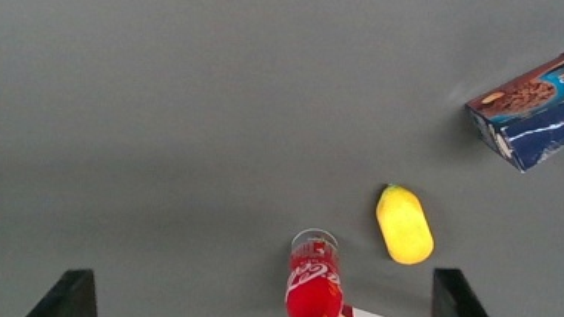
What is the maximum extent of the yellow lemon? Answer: 8.1cm
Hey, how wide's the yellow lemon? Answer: 4.7cm
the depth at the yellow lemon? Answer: 57.0cm
